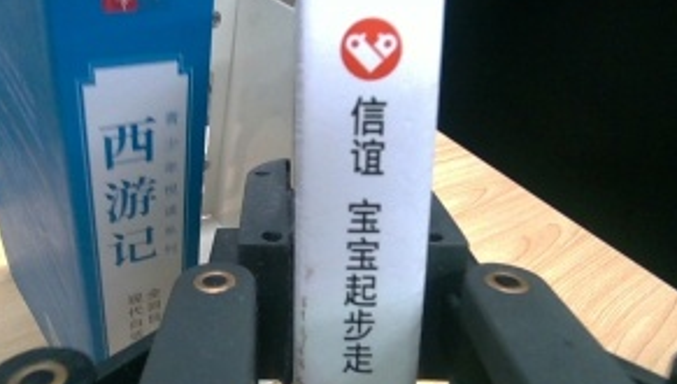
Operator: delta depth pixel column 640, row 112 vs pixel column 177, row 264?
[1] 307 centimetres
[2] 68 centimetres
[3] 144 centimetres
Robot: 2
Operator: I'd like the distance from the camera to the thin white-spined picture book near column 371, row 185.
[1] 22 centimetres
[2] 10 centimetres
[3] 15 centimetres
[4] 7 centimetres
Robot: 4
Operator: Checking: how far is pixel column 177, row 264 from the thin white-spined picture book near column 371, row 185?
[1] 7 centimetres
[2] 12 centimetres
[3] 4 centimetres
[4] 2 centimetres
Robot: 1
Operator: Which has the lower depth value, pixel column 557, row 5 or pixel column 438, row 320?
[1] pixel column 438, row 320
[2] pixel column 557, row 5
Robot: 1
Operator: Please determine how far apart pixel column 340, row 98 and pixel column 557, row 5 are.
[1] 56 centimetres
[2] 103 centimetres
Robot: 2
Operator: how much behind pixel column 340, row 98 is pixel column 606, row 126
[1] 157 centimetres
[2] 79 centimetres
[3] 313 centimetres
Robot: 2
